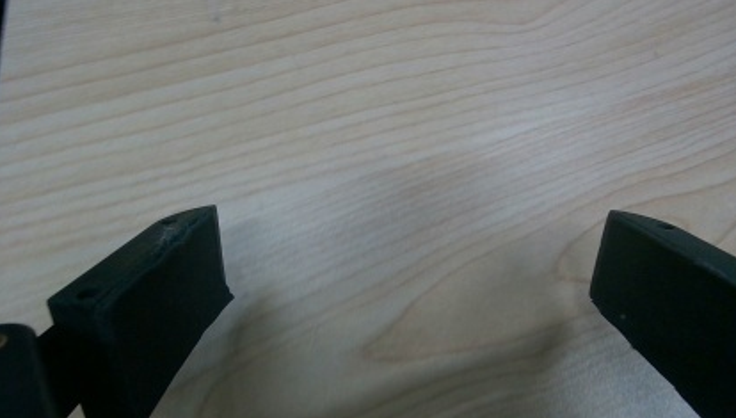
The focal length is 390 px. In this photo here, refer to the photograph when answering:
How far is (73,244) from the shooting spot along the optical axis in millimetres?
116

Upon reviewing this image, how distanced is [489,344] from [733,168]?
0.101 metres

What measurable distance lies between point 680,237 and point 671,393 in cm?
5.0

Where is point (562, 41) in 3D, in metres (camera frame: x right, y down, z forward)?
(0.076, -0.065, 0.149)

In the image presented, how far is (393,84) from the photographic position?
140mm

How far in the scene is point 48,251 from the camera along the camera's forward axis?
0.377 feet

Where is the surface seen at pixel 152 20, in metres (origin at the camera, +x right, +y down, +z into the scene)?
(-0.089, -0.077, 0.158)

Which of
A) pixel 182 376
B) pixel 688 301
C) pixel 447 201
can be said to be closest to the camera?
pixel 688 301

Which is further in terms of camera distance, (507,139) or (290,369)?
(507,139)

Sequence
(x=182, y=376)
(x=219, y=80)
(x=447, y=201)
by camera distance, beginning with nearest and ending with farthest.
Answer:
(x=182, y=376) < (x=447, y=201) < (x=219, y=80)

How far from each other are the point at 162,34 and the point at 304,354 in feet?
0.450

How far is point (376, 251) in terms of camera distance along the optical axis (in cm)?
11.2

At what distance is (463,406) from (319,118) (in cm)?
9.8

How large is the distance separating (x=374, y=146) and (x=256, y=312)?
63 millimetres

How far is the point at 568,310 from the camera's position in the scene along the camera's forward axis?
10.3 cm

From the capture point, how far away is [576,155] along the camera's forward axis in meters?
0.125

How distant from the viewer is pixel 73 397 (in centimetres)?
5.8

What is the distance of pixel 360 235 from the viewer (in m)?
0.115

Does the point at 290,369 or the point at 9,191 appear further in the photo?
the point at 9,191

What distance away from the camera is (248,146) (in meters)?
0.130

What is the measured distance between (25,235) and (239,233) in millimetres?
65

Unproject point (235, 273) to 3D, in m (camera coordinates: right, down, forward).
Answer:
(-0.038, 0.018, 0.110)

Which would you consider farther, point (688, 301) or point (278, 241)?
point (278, 241)
